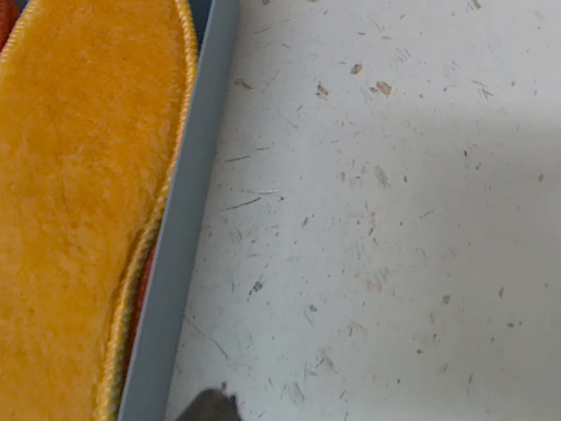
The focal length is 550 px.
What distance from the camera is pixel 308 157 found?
0.737 feet

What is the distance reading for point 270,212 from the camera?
22.3 centimetres

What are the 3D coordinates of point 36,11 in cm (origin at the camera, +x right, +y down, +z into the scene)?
(-9.5, -7.6, 23.3)

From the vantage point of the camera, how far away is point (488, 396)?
0.617ft

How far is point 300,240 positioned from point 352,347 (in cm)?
4.2

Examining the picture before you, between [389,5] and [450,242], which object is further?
[389,5]

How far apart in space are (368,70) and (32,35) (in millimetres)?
133

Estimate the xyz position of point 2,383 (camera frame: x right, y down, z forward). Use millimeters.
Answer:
(-81, 46, 199)

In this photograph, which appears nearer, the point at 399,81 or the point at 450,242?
the point at 450,242

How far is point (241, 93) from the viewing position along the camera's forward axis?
239 millimetres

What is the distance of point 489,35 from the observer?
217 mm

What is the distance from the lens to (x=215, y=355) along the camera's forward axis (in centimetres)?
21.6

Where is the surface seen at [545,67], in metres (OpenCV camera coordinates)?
(0.112, -0.055, 0.207)

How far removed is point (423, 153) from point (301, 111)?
55 millimetres

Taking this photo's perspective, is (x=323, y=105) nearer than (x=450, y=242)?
No

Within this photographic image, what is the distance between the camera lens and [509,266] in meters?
0.195

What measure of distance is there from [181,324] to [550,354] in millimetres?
133

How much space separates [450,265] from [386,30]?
99 millimetres

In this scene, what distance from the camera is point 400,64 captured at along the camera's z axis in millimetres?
224

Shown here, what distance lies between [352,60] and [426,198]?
66 mm

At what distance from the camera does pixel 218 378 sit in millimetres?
214
